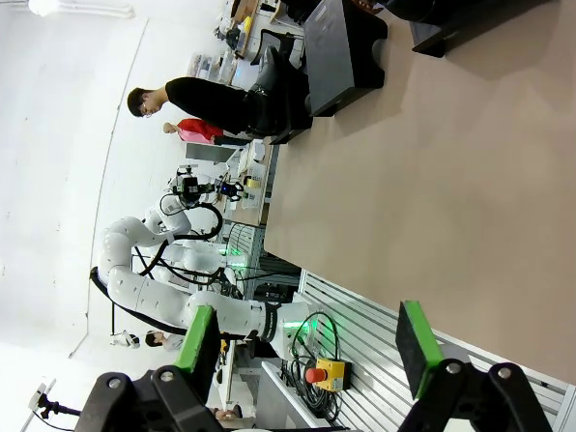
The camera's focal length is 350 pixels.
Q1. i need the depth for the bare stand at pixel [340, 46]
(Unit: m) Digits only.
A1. 0.628

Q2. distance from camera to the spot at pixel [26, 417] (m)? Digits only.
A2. 2.172

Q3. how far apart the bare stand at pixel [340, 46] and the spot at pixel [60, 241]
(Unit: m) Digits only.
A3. 4.917

